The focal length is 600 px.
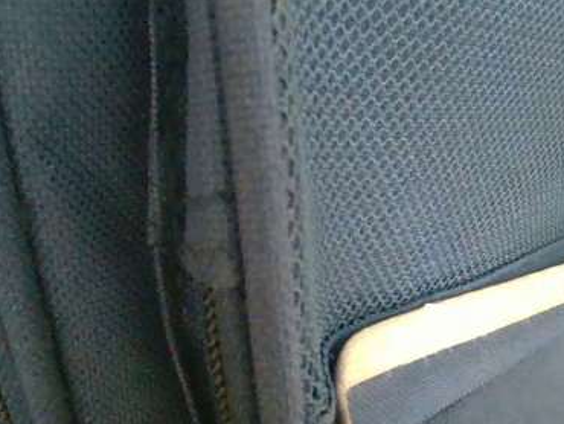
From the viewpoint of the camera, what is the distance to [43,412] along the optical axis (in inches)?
3.32

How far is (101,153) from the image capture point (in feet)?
0.24

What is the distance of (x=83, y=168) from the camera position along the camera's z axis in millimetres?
73

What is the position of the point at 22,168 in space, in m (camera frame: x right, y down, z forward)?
(-0.031, -0.005, 0.071)

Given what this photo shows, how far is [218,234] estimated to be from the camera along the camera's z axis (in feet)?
0.20

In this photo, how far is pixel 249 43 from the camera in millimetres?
56

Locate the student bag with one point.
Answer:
[487,128]

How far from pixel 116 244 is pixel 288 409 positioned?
0.03 m

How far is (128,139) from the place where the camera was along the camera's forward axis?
7.2cm

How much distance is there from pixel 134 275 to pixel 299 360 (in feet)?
0.09

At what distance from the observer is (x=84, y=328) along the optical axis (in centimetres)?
8.0

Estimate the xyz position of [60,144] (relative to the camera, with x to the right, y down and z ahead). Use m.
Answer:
(-0.026, -0.008, 0.071)

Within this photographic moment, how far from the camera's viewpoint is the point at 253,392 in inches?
2.58

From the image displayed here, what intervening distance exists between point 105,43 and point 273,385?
42mm
